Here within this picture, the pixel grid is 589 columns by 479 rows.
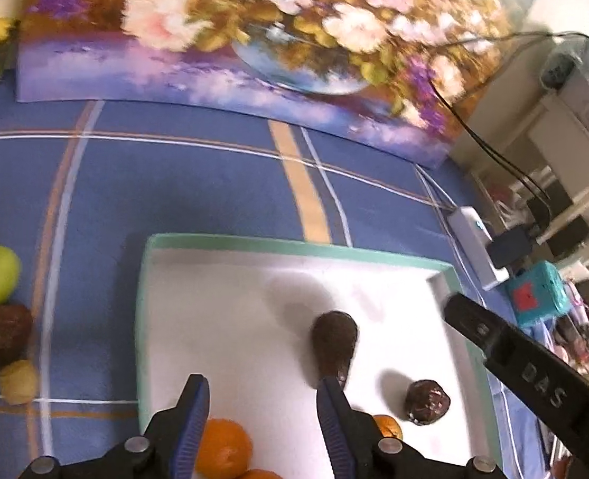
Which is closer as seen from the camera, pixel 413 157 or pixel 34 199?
pixel 34 199

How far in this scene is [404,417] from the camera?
8.72 inches

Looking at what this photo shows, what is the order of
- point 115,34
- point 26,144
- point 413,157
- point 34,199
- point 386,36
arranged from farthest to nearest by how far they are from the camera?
point 413,157, point 386,36, point 115,34, point 26,144, point 34,199

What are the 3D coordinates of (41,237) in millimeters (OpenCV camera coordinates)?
(-174, -10, 176)

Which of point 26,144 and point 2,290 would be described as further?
point 26,144

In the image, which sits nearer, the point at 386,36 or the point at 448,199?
the point at 386,36

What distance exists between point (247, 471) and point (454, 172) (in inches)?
23.69

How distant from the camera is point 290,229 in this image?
27.0cm

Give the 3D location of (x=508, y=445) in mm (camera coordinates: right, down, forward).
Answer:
(264, 221, 261)

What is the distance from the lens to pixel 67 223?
19.0cm

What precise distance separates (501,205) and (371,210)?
0.400m

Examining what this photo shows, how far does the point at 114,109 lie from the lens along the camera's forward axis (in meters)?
0.277

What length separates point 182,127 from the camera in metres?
0.298

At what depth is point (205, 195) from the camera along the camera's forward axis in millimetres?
256

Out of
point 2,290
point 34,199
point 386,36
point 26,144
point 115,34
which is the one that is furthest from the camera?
point 386,36

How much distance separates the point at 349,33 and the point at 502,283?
1.311 ft

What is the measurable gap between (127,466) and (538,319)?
1.689 ft

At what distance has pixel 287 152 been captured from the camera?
13.38 inches

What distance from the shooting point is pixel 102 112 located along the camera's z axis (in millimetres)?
268

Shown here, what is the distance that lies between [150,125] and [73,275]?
0.172 meters

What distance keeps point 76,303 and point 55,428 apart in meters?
0.080

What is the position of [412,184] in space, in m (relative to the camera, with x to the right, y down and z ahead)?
(0.168, -0.083, 0.438)

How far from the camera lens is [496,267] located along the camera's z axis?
381 millimetres
